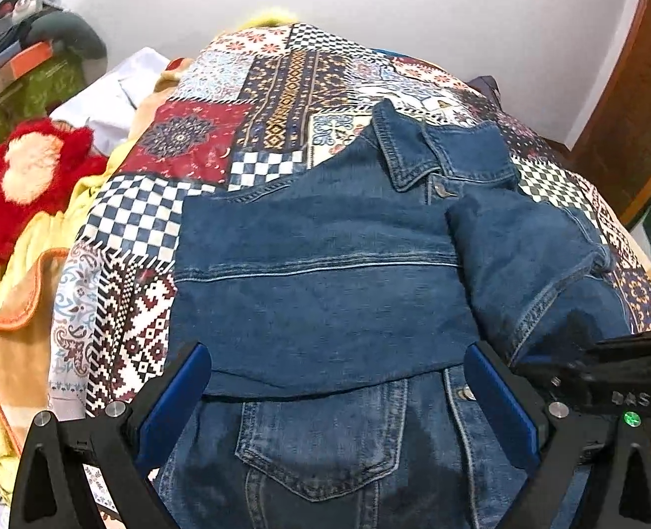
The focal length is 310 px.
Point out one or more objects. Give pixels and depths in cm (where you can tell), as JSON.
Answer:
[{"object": "yellow blanket", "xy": [30, 251]}, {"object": "patchwork bedspread", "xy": [217, 136], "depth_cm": 35.6}, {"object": "red plush toy", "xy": [33, 182]}, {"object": "blue denim jacket", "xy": [327, 296], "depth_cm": 23.9}, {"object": "chest pocket", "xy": [321, 440], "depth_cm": 17.7}]

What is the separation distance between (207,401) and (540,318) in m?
0.26

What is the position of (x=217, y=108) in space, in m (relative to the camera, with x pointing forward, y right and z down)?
(0.424, -0.176, -0.249)

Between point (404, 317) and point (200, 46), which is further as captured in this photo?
point (200, 46)

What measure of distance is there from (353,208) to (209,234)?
140mm

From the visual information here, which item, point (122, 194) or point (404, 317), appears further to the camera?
point (122, 194)

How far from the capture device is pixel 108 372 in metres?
0.21

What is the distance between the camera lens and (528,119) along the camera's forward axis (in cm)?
154.5

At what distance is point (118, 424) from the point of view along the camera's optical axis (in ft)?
0.19

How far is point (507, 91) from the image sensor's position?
138.2 cm

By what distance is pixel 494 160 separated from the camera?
1.020 ft

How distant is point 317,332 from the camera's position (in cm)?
22.2

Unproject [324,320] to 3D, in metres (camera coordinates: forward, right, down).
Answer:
(0.227, -0.001, 0.042)

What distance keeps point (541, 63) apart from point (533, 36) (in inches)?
8.23

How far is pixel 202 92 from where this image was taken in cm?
43.6

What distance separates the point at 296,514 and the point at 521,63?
2.04 metres

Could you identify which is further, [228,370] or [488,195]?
[488,195]

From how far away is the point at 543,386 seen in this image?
142mm
